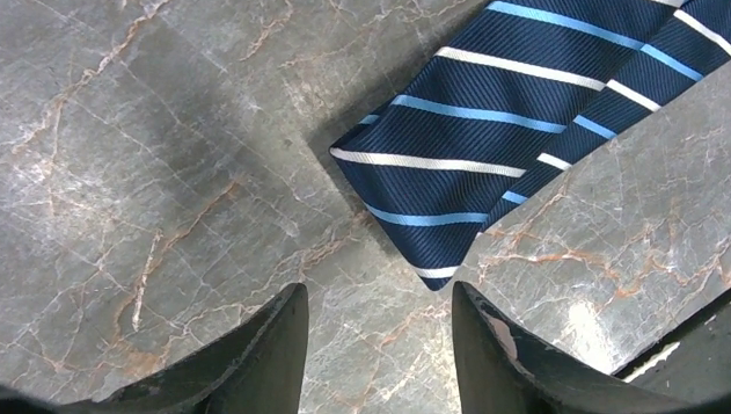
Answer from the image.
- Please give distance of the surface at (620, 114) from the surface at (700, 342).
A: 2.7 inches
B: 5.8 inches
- B
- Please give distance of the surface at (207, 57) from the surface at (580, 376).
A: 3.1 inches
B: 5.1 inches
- B
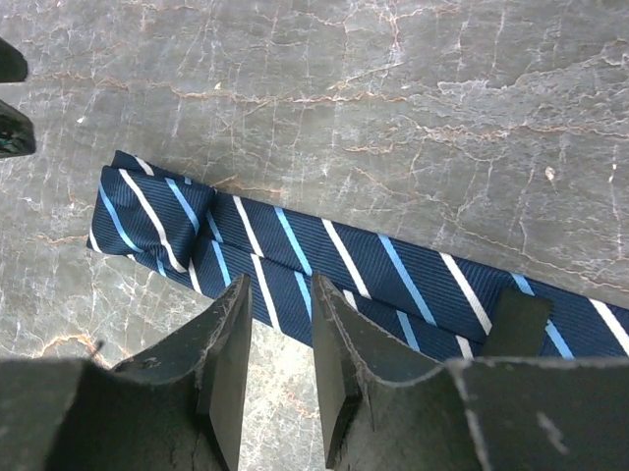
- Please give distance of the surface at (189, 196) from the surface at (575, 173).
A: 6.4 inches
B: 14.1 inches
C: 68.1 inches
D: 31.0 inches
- A
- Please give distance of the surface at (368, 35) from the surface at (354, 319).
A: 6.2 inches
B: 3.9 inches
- A
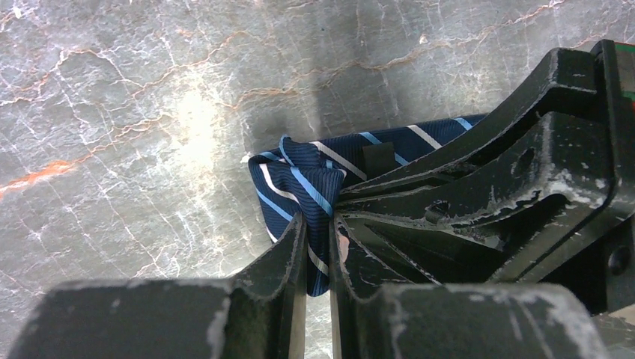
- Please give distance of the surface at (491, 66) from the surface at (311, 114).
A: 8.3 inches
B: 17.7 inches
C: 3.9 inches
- C
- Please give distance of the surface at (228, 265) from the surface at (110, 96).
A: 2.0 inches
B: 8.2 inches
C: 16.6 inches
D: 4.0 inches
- D
